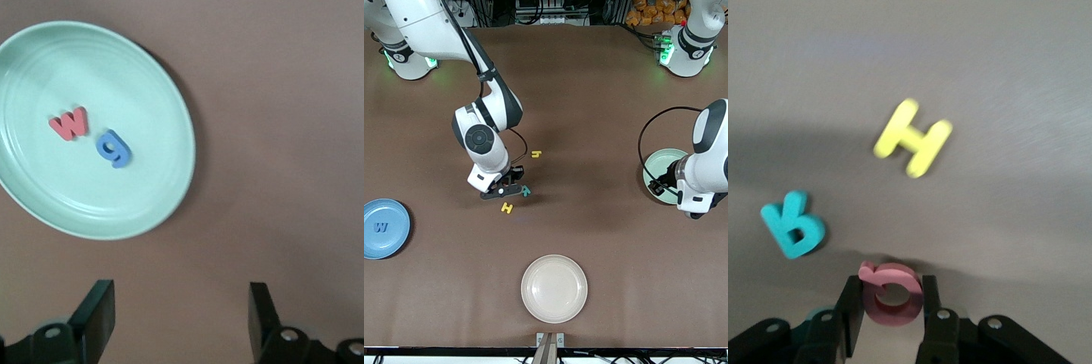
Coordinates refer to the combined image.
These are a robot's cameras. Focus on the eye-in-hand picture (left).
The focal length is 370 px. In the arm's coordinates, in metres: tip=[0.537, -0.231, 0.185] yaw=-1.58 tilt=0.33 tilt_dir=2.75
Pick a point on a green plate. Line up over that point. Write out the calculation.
Green plate: at (154, 101)
Where the gripper would land: (217, 161)
Error right in the picture ≈ -0.054 m
Error up in the picture ≈ 0.057 m
Picture right, in the arm's axes = (cos(yaw), sin(yaw)) = (cos(-1.58), sin(-1.58)) = (-0.009, -1.000)
Picture up, in the arm's axes = (-sin(yaw), cos(yaw)) = (1.000, -0.009)
Move = error right × picture right + error up × picture up = -0.054 × (-0.009, -1.000) + 0.057 × (1.000, -0.009) = (0.057, 0.053) m
Target = tip + move = (0.537, -0.231) + (0.057, 0.053) = (0.594, -0.178) m
Distance to move = √(0.057² + 0.053²) = 0.078 m
Lined up to begin with (within 0.02 m)? 0.078 ≥ 0.02, so no
